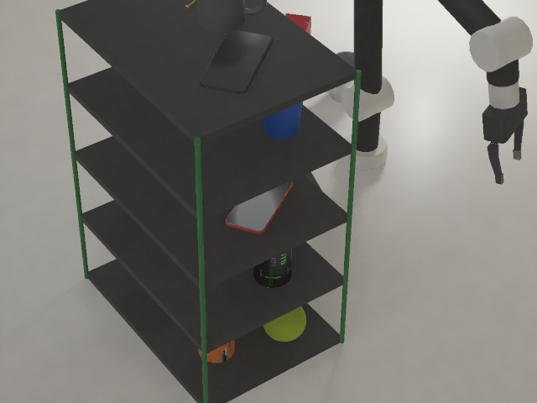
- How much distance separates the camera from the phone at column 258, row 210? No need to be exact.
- 2.3 m
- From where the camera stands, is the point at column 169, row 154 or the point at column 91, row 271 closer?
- the point at column 169, row 154
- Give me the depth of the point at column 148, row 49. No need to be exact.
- 2.1 m
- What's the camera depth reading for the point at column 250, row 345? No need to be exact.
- 2.5 m
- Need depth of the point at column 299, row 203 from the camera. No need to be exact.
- 2.3 m
